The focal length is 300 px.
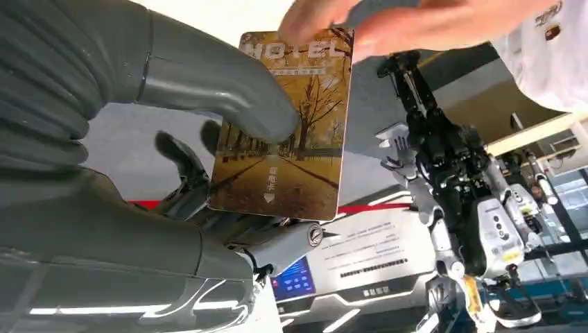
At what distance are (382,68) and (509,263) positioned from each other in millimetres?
1414

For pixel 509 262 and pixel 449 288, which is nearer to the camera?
pixel 509 262

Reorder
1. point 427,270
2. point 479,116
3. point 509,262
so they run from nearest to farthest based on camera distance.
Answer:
point 509,262
point 479,116
point 427,270

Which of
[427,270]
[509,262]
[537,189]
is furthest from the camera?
[427,270]

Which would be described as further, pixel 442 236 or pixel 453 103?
pixel 453 103

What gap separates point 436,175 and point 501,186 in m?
0.419

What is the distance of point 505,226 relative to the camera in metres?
1.572

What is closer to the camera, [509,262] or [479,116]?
[509,262]

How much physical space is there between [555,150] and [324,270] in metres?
6.155

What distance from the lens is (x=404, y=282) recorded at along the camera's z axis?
722.0 centimetres

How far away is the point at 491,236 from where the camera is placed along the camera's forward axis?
155.0 centimetres

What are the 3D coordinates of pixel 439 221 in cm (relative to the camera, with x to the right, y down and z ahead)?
(76.7, 28.1, 158.3)

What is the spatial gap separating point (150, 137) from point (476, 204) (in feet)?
6.938

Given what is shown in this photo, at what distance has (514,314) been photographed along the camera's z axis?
150.7 centimetres

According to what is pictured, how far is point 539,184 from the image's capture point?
3709mm

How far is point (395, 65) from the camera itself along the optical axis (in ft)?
6.746

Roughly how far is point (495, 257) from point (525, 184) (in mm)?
2855

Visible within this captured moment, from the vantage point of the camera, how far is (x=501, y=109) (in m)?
2.297

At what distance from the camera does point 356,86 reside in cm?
231.5

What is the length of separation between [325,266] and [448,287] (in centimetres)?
414.4

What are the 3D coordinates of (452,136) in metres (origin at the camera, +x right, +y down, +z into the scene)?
(0.980, -0.201, 1.852)

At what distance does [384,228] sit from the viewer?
7.738 metres

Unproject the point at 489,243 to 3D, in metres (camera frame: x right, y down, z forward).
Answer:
(1.008, 0.386, 1.541)
